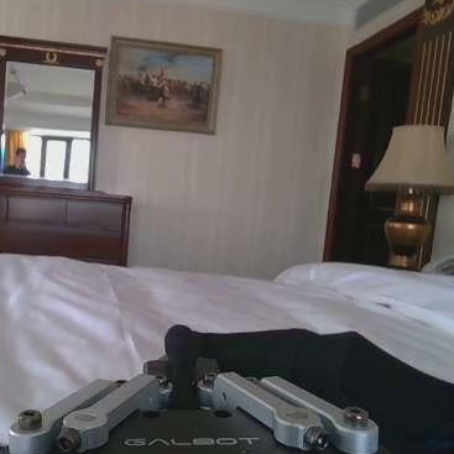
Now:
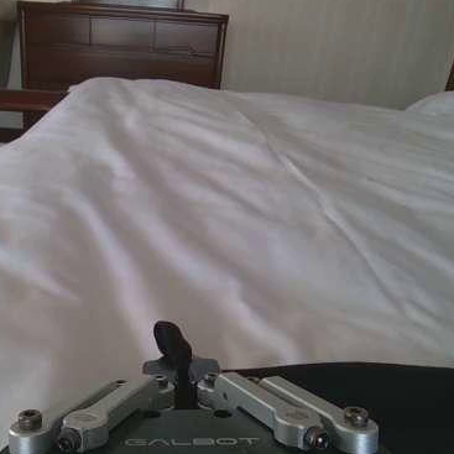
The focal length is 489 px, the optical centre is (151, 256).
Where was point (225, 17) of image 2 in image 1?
[129, 198]
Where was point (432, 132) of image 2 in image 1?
[276, 302]
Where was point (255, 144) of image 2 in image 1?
[110, 320]
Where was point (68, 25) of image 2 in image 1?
out of view
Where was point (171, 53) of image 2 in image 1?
[81, 228]
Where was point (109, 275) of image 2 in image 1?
out of view
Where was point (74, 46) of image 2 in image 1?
out of view
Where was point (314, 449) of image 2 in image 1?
on the gripper
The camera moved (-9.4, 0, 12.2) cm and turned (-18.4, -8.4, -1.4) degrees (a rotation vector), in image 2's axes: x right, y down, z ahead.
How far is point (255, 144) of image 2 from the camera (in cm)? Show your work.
Match in image 1: (110, 320)
Lens distortion: small
Without the rotation = (110, 320) rotated by (18.4, 8.4, 1.4) degrees = (183, 161)
Shift in x = 183 − 255 = -72 px
Pixels from centre = 183 − 151 = 32 px
Depth = (focal length × move right − pixels from centre × move ahead) / shift = (489 × (-9.4) − 32 × 12.2) / (-72) = (-4596.6 − 390.4) / (-72) = -4987 / (-72) = 69.3 cm
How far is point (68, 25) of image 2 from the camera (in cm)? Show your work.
Match in image 1: out of view, so can't triangulate
Depth by eye ≈ 271.2 cm
